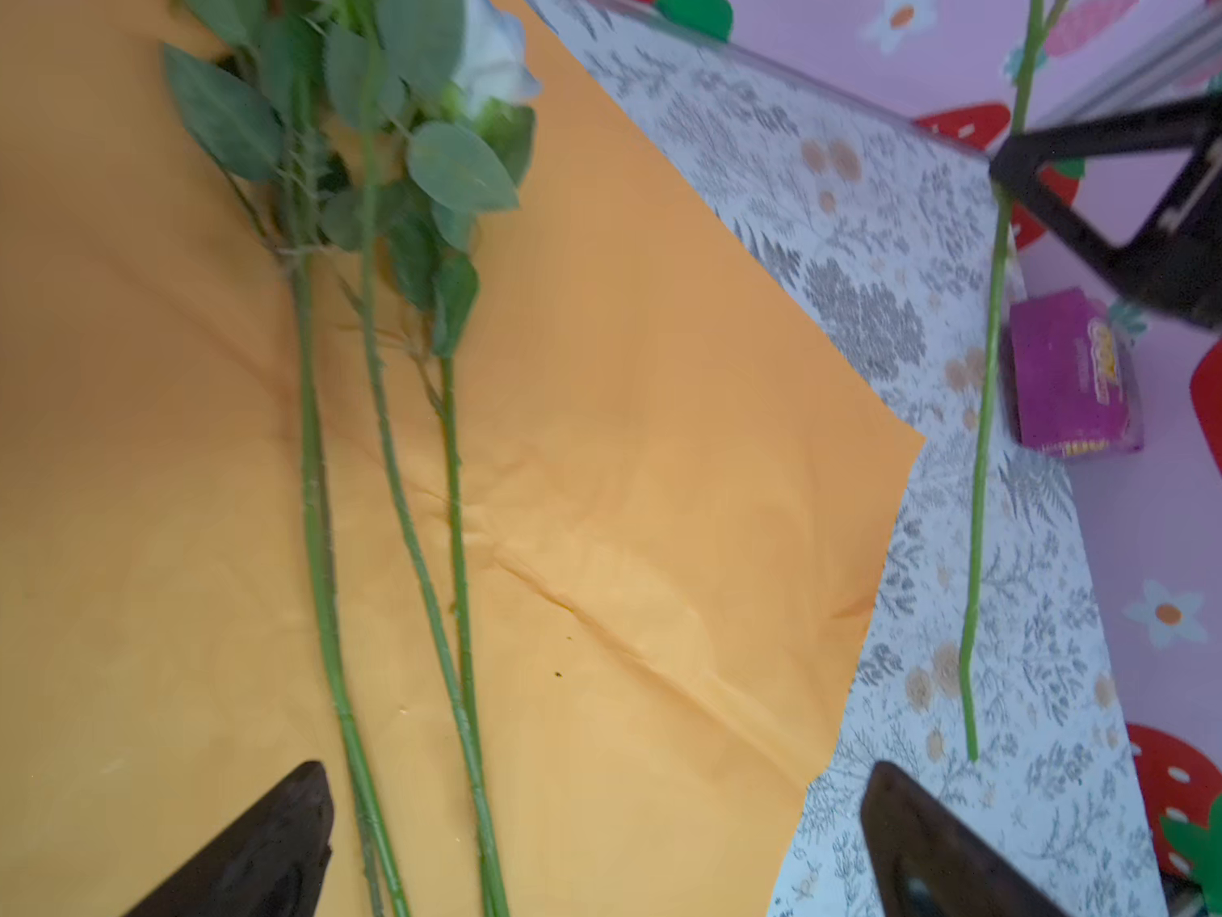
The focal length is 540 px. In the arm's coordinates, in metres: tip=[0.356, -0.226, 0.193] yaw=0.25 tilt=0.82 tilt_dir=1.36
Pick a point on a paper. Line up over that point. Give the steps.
Paper: pixel (86, 690)
Spot straight below the gripper: (429, 687)
Offset right in the picture ≈ -0.124 m
Offset up in the picture ≈ 0.006 m
Picture right, in the arm's axes = (cos(yaw), sin(yaw)) = (cos(0.25), sin(0.25)) = (0.969, 0.247)
Picture up, in the arm's axes = (-sin(yaw), cos(yaw)) = (-0.247, 0.969)
Move = offset right × picture right + offset up × picture up = -0.124 × (0.969, 0.247) + 0.006 × (-0.247, 0.969) = (-0.122, -0.025) m
Target = tip + move = (0.356, -0.226) + (-0.122, -0.025) = (0.234, -0.251) m
Length of the move = √((-0.122)² + (-0.025)²) = 0.125 m
Lined up before moving (within 0.02 m)? 0.125 ≥ 0.02, so no
